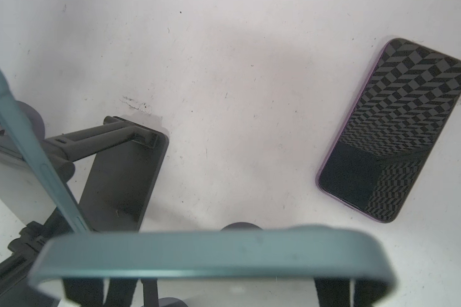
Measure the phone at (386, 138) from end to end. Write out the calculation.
Physical size ≈ 15.1 cm
Endpoints: (351, 206), (433, 50)
Size in the image = sqrt((433 - 351)^2 + (206 - 50)^2) = 176 px
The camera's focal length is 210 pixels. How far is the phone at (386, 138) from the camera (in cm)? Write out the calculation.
Depth = focal length * physical size / size in the image = 210 * 15.1 / 176 = 18.0 cm
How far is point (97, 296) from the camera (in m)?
0.065
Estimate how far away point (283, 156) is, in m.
0.205
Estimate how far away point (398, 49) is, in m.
0.190
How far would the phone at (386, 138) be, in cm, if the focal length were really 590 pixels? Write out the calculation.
Depth = focal length * physical size / size in the image = 590 * 15.1 / 176 = 50.6 cm
